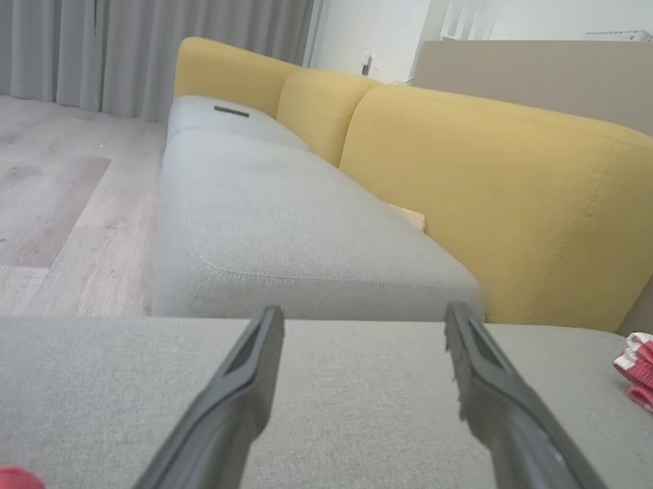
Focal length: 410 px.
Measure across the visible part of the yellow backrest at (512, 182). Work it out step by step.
True span: about 45.3 cm
Edge pixels: (488, 312), (527, 107)
Span in pixels = sqrt((527 - 488)^2 + (312 - 107)^2) = 209 px
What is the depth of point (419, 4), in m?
1.774
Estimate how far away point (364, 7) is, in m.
2.323
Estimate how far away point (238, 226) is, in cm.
65.5
